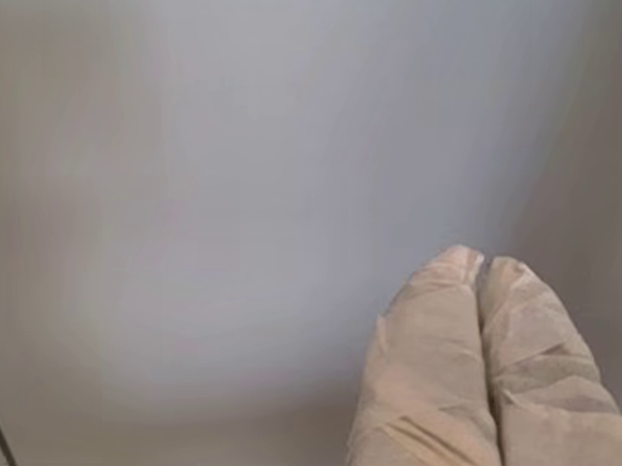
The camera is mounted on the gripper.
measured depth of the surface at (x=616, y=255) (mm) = 527
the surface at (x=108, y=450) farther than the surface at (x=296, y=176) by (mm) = 86
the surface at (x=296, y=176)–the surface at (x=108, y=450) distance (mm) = 197
